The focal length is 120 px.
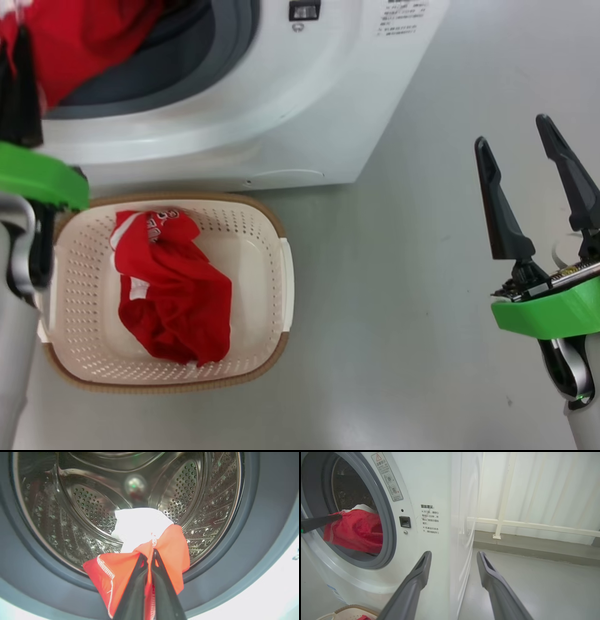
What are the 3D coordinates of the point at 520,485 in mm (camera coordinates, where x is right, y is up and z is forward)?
(581, 504, 932)

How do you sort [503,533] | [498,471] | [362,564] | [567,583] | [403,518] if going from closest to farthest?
[403,518]
[362,564]
[567,583]
[498,471]
[503,533]

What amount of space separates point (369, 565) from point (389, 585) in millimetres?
82

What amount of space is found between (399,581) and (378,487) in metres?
0.241

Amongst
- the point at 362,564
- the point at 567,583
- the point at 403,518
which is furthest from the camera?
the point at 567,583

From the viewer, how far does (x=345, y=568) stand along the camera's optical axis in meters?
0.398

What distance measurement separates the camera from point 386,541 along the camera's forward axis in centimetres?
26.4

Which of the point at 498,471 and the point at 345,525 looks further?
the point at 498,471

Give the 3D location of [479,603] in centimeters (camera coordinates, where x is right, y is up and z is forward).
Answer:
(15.4, -29.9, 59.6)

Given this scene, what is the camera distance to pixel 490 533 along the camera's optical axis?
1188 mm

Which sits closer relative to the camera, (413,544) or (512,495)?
(413,544)

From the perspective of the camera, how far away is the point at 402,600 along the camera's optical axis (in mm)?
63

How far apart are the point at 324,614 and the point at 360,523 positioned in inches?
22.97

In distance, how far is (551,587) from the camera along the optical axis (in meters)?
0.681

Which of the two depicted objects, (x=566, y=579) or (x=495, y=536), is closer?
(x=566, y=579)

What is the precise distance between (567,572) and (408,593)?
115.8 cm

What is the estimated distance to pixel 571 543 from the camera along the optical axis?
101.3 cm

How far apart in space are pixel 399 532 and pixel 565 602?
870 millimetres

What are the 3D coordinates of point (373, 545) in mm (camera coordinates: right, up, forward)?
(-215, 2, 316)

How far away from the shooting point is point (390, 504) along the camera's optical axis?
0.220m

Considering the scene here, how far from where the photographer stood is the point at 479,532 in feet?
4.002

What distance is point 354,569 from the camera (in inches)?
14.99

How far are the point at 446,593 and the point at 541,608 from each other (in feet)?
1.950
